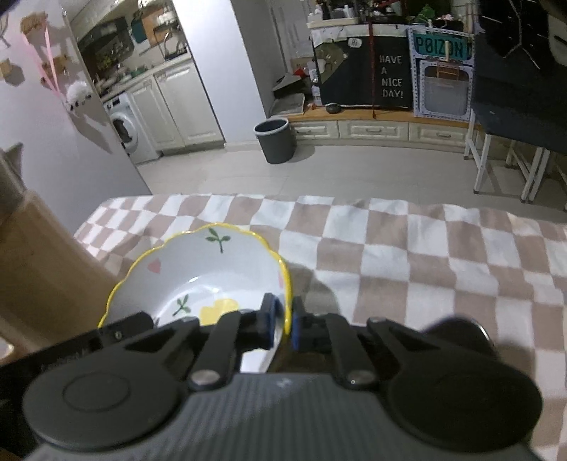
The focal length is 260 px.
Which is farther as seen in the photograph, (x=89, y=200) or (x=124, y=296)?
(x=89, y=200)

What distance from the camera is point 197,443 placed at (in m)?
0.035

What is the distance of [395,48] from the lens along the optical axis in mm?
1128

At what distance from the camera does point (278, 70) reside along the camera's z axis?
174.2cm

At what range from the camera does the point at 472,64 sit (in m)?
0.941

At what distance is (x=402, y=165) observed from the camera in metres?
1.448

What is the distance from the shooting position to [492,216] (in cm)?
21.5

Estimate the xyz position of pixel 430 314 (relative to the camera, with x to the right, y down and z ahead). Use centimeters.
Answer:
(11.5, 5.7, 17.9)

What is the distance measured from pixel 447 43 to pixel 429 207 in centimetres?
147.0

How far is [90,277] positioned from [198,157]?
2153mm

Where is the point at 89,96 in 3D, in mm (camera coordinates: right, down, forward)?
(-669, -500, 618)

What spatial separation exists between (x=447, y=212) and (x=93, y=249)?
19.38 inches

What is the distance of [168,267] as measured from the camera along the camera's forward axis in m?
0.192

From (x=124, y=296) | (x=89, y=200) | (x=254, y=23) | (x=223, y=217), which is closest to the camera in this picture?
(x=124, y=296)

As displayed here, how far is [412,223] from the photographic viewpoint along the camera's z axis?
236 millimetres

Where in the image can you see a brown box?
(35, 266)

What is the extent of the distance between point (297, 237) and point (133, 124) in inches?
102.60

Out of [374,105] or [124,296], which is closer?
[124,296]

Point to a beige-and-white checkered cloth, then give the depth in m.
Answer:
(425, 266), 0.205 m

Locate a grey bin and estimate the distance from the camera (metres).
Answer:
(276, 140), 1.633 metres
